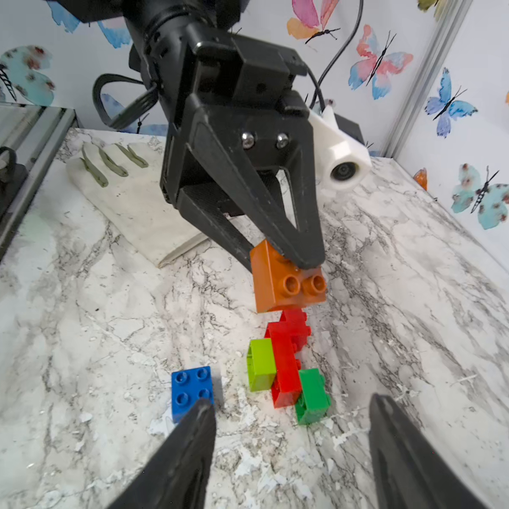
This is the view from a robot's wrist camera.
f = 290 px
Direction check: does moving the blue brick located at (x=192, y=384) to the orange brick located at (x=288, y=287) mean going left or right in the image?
Right
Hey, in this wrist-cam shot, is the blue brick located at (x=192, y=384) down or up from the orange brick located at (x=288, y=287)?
Down
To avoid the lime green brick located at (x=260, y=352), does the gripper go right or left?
Right
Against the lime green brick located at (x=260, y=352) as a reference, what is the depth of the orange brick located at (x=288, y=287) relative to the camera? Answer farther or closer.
Closer
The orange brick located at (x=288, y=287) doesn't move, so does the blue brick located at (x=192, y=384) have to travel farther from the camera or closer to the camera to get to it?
Closer
